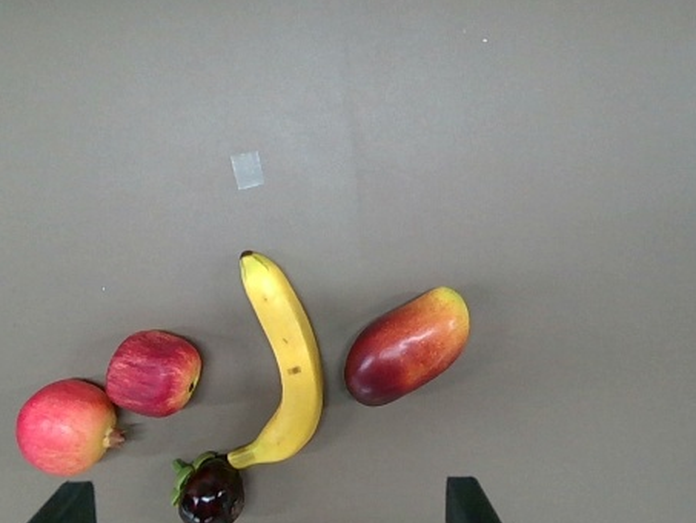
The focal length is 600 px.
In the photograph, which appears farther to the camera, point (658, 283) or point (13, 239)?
point (658, 283)

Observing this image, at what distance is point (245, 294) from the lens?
526 millimetres

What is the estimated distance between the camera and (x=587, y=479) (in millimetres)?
562

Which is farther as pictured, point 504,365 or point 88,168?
point 504,365

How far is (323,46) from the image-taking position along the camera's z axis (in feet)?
1.663

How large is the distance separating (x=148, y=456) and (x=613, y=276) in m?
0.452

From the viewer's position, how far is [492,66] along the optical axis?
0.517 m

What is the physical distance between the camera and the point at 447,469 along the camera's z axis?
55.4cm

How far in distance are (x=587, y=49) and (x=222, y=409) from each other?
449mm

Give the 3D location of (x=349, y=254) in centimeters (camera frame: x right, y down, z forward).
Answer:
(0.1, -0.6, 52.8)

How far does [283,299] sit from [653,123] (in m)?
0.353

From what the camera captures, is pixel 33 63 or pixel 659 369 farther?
pixel 659 369

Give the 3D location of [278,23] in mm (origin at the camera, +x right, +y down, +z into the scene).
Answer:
(-59, -201, 503)

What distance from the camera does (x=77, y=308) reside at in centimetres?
51.9

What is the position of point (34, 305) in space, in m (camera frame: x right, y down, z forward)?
(-0.282, 0.039, 0.516)

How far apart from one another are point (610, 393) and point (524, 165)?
22.2cm

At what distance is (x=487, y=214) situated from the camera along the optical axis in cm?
53.1

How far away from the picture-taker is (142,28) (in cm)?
49.7

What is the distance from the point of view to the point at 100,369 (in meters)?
0.526

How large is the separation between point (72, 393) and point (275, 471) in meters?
0.194

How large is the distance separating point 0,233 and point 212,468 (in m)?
0.279
